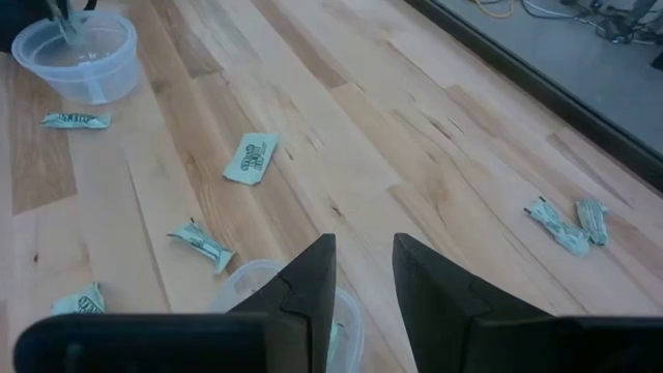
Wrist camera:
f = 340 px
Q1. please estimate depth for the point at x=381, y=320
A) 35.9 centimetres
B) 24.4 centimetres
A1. B)

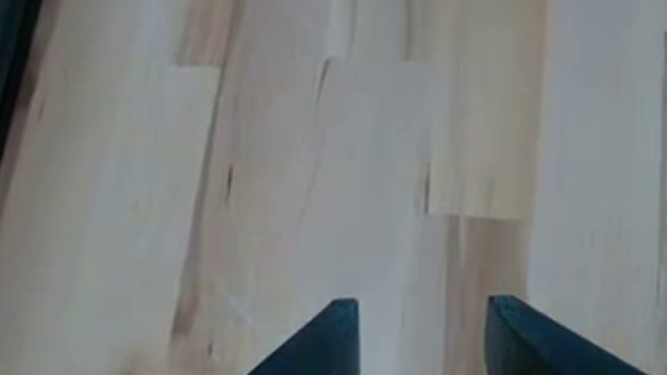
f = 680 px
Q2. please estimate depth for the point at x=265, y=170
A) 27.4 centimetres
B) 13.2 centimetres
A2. A)

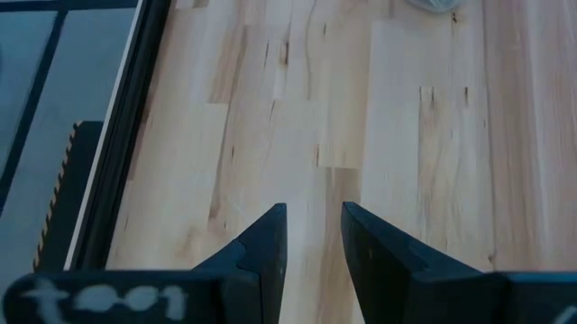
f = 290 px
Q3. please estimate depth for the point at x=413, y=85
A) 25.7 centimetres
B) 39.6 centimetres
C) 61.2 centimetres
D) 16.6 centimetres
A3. A)

